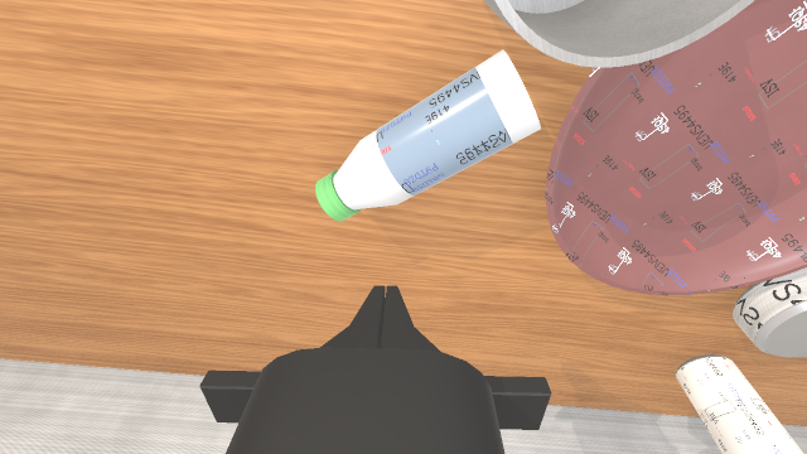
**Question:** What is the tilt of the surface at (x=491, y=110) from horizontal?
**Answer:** 20 degrees

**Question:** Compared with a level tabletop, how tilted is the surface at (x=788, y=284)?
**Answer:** 90 degrees

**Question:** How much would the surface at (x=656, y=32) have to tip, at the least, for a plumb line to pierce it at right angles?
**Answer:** 90 degrees

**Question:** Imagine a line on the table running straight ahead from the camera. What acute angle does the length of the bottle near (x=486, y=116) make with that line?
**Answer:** 55 degrees

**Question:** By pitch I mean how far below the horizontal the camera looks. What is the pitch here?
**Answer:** 52 degrees

